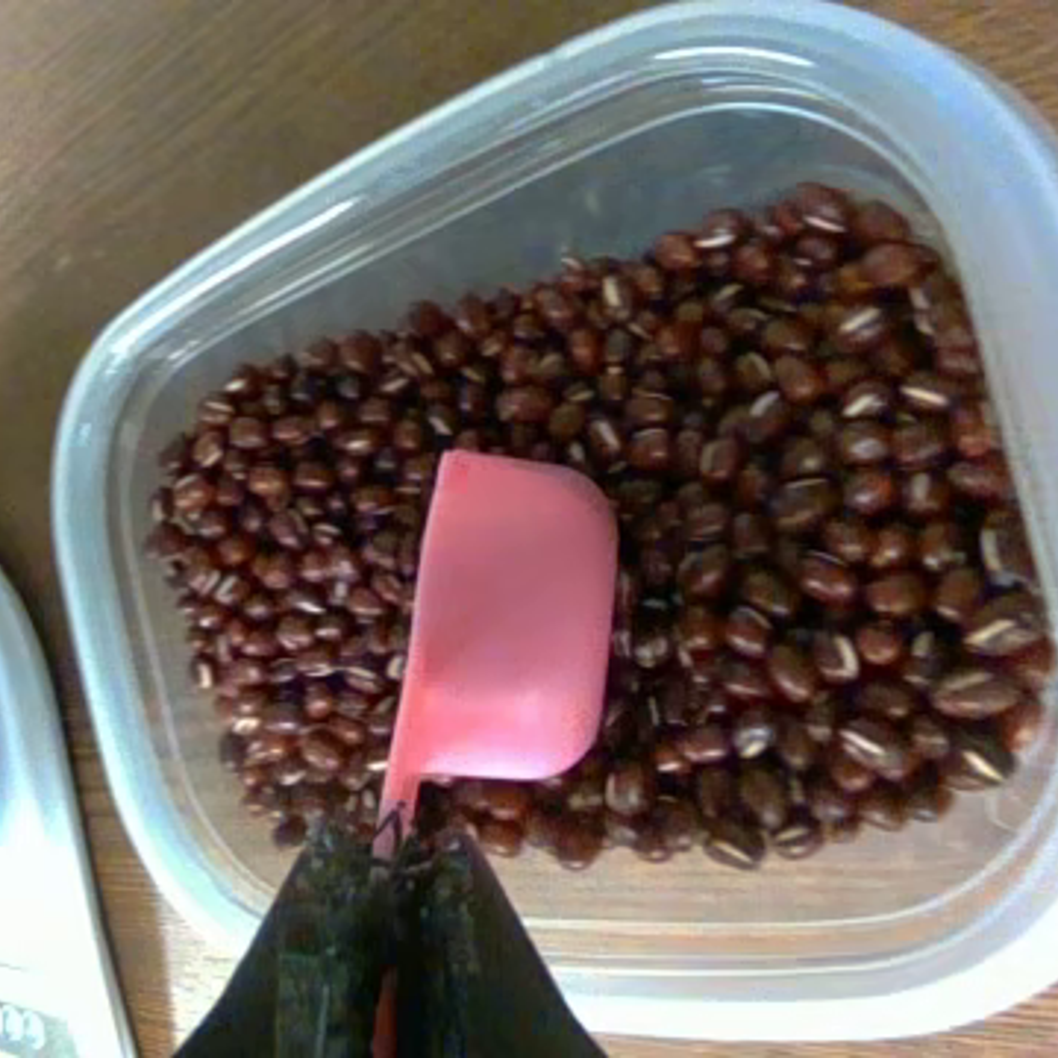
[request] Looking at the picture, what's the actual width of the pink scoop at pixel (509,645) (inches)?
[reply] Roughly 0.9 inches.
